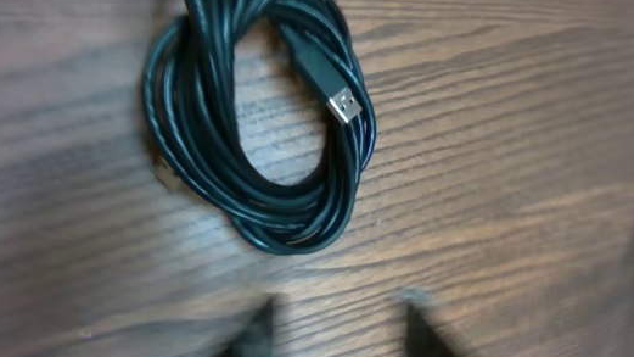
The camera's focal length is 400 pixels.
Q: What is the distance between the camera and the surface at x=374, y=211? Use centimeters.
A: 20.6 cm.
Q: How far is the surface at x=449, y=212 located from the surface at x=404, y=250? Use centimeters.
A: 3.7 cm or so.
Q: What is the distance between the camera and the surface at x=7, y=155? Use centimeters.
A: The surface at x=7, y=155 sits about 15.4 cm away.
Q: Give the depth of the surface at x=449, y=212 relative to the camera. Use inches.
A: Its depth is about 8.8 in.
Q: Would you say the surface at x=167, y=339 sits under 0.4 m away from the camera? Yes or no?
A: yes
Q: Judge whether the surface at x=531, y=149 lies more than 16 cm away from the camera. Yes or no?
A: yes
